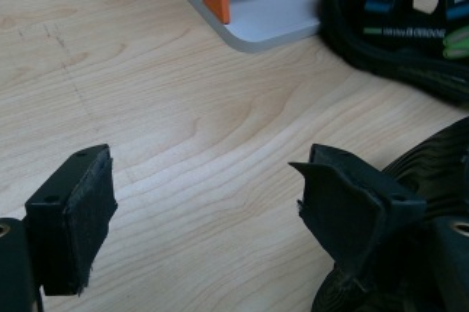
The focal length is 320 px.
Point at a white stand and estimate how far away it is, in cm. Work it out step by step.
Position in the image: (266, 22)
Edges: (211, 26), (317, 26)
Apparent size = 317 - 211 = 106 px
Real size ≈ 10.6 cm
Distance = focal length × real size / apparent size = 320 × 10.6 / 106 = 32.0 cm
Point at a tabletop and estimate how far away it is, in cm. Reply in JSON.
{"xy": [61, 93], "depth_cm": 23.3}
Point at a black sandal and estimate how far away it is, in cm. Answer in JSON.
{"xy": [455, 158], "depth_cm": 15.8}
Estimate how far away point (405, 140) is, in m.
0.260
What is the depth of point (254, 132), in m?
0.240
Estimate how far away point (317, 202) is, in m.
0.098
